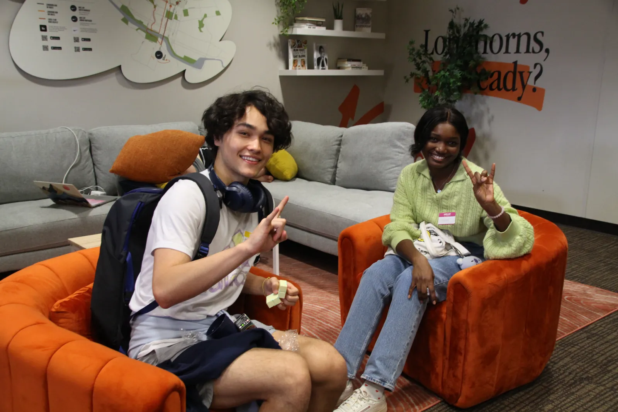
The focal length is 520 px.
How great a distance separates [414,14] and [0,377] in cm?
511

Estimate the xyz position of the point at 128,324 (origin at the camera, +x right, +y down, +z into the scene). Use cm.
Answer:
(-47, 31, 134)

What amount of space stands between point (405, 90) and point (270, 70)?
61.4 inches

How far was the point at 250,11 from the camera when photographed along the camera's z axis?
4.62m

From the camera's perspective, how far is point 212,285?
3.97ft

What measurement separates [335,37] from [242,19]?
107 centimetres

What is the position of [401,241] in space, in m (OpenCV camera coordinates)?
(0.36, 0.14, 2.04)

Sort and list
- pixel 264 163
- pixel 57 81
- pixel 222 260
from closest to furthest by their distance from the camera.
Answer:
pixel 222 260 < pixel 264 163 < pixel 57 81

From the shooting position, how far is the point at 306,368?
4.05 feet

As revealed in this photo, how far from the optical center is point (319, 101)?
17.6 feet

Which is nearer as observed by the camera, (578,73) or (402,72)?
(578,73)

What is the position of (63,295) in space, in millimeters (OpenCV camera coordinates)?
(-717, 262, 1512)

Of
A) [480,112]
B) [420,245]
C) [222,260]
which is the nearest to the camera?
[222,260]

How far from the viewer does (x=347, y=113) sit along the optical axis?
18.5 feet

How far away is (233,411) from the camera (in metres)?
1.28

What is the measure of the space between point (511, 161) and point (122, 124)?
337cm

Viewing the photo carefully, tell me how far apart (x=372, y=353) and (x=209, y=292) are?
768mm

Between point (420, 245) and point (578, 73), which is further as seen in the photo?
point (578, 73)

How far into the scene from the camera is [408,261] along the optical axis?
2.10 metres

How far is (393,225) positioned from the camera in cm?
212

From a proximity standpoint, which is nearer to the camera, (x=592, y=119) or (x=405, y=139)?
(x=405, y=139)

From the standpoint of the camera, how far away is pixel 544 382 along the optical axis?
2096 mm

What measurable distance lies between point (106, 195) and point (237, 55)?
1884 millimetres
